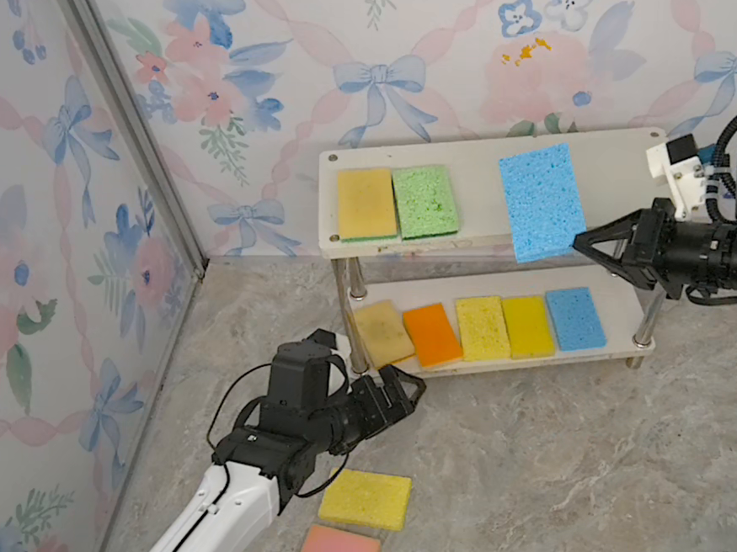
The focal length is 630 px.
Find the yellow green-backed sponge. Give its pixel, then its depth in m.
(367, 202), 0.792 m
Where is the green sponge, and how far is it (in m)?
(424, 195), 0.795 m
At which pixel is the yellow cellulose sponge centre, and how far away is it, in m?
(483, 326), 1.025 m
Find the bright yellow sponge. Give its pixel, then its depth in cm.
(526, 315), 104.5 cm
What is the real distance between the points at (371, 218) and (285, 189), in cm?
43.2
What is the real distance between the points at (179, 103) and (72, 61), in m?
0.16
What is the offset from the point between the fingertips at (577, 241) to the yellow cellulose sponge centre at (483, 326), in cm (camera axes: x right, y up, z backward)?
-8.3, -8.7, -38.5
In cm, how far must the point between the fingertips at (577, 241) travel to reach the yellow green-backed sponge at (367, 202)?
28.9
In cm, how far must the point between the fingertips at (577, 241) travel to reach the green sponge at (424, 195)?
23.9
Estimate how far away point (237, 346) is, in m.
1.10
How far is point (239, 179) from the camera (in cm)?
112.9
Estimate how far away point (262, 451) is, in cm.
59.5
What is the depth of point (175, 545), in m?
0.49
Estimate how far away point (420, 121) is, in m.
1.04
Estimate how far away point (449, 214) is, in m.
0.78
